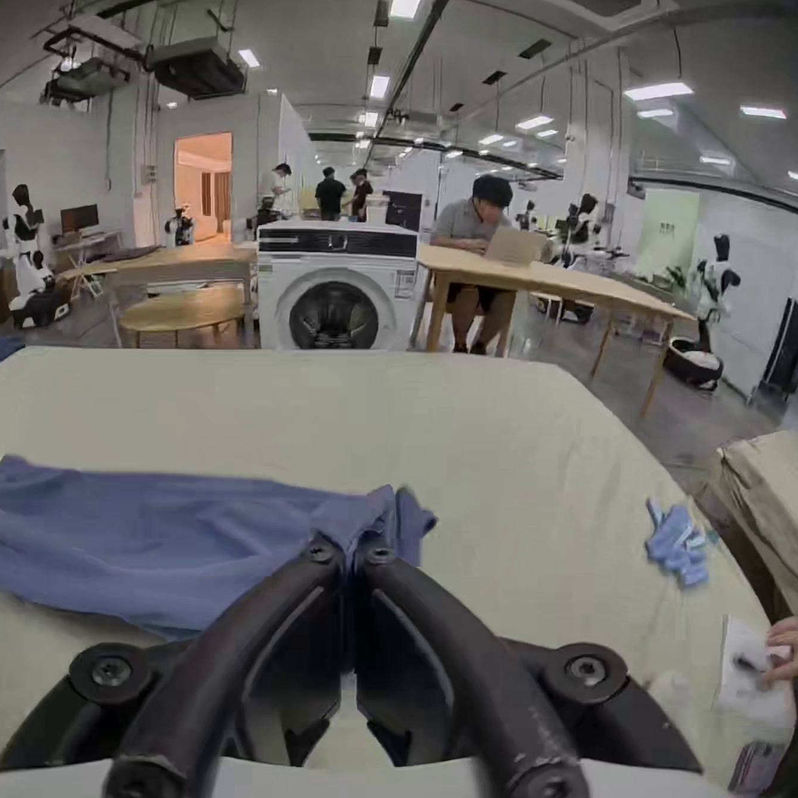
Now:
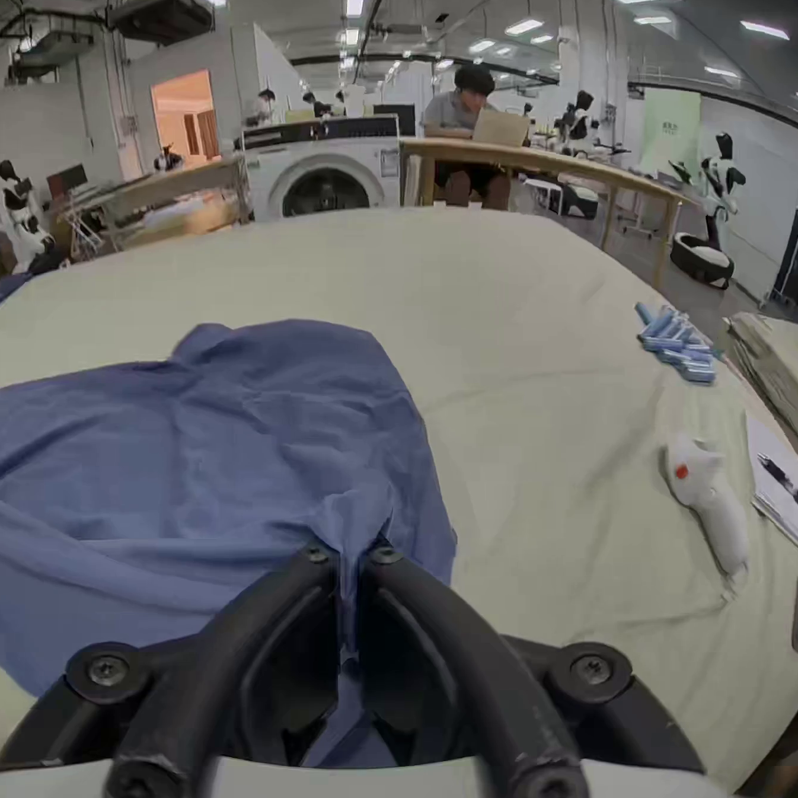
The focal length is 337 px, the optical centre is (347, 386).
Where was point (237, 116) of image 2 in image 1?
[252, 185]
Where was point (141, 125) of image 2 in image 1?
[160, 176]
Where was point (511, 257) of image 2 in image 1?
[530, 444]
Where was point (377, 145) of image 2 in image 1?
[394, 264]
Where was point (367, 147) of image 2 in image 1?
[384, 266]
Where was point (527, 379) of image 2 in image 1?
[539, 635]
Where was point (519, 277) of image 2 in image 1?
[539, 480]
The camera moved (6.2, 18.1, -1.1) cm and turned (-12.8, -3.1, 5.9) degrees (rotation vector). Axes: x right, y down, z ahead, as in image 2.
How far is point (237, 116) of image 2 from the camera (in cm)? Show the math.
Match in image 1: (252, 185)
Lens distortion: too large to triangulate
Estimated depth ≈ 428.4 cm
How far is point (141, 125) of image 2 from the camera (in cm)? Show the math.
Match in image 1: (160, 176)
Lens distortion: too large to triangulate
Estimated depth ≈ 400.5 cm
